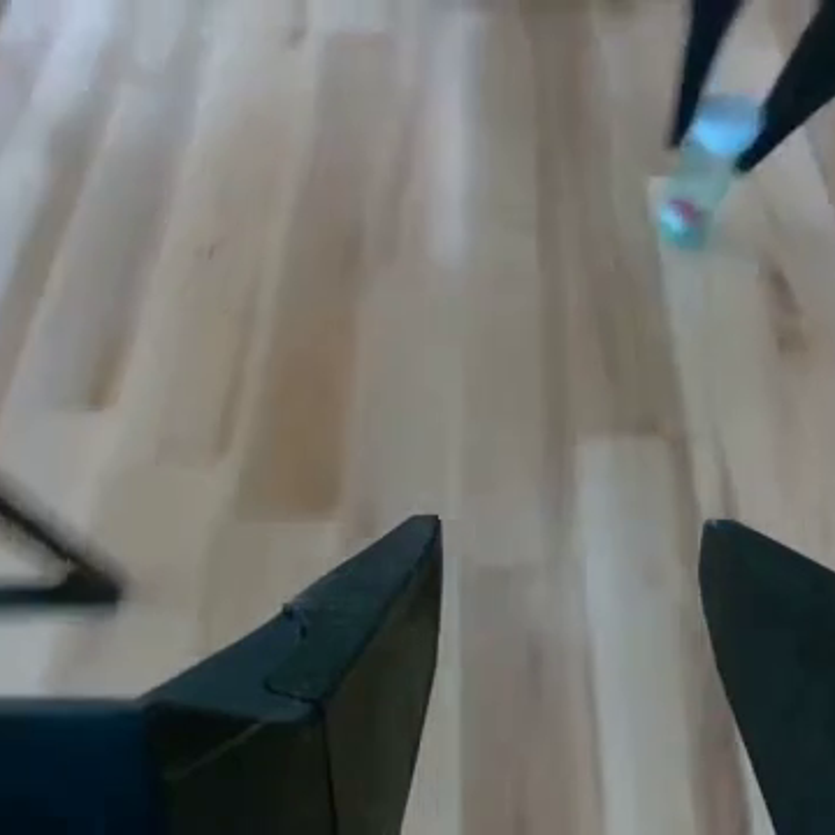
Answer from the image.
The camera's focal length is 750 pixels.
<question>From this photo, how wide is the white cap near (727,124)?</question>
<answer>2.5 centimetres</answer>
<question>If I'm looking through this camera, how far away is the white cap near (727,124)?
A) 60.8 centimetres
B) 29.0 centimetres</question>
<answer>B</answer>
